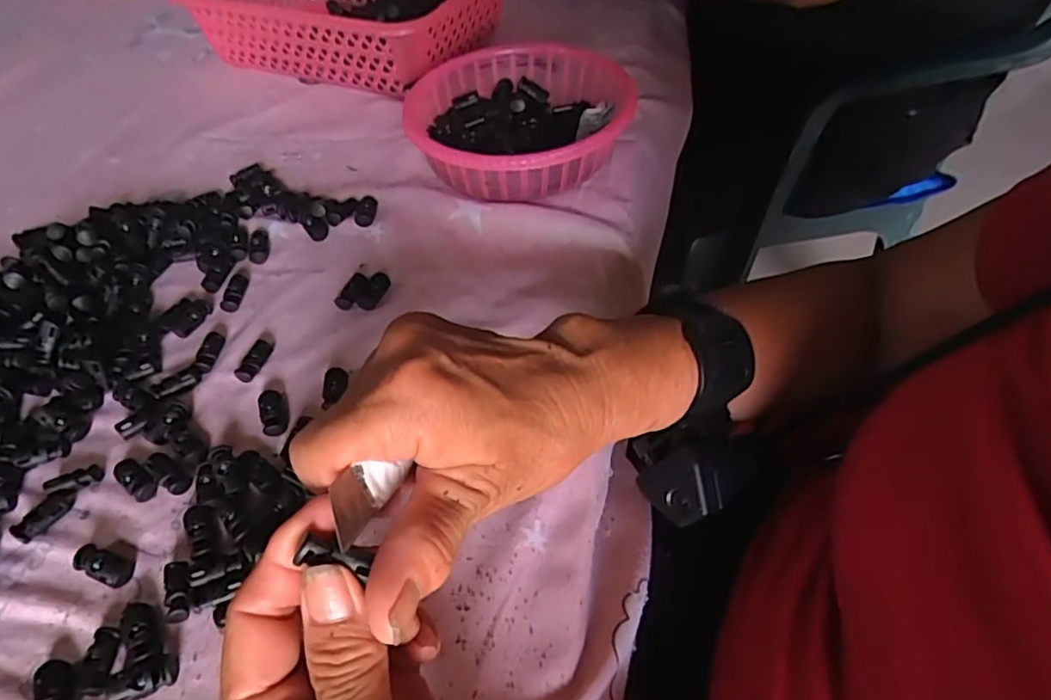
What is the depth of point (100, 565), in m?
0.294
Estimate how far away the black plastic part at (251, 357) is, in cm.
37.3
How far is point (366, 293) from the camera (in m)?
0.408
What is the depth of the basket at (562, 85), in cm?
48.0
